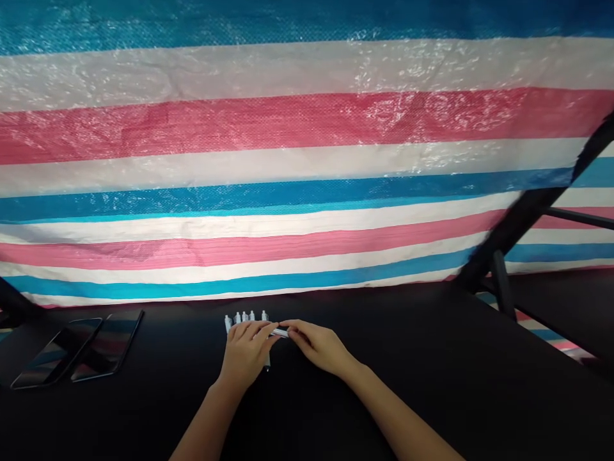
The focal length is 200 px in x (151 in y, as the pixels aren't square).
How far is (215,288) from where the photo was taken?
1.383 feet

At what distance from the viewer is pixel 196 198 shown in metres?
0.273

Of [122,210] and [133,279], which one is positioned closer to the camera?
[122,210]

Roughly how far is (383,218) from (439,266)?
0.320 m

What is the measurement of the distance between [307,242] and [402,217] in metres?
0.183

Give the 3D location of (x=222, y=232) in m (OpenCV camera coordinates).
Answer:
(-0.149, 0.004, 0.336)

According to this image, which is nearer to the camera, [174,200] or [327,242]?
[174,200]

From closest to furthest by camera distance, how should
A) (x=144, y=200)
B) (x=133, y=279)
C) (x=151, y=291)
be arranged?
(x=144, y=200), (x=133, y=279), (x=151, y=291)

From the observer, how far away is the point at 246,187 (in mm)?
285

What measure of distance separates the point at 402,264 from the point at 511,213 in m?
0.282

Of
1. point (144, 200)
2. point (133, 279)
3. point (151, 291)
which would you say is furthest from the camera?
point (151, 291)

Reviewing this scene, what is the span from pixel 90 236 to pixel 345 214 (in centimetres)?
46.5

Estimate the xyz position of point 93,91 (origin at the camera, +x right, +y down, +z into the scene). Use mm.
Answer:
(-237, -208, 183)

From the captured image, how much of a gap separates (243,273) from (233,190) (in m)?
0.224

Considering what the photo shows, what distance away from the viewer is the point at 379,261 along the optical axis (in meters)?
0.473

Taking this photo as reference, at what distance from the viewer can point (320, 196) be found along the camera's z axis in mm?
326

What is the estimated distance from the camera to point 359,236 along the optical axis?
0.419 m

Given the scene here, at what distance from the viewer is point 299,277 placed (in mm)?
441

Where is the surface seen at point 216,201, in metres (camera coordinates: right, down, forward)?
(-0.137, -0.059, 0.284)

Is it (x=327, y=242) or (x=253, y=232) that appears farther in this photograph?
(x=327, y=242)

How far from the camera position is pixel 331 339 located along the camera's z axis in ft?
1.146

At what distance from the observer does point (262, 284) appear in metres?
0.439

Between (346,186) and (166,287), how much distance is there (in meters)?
0.447
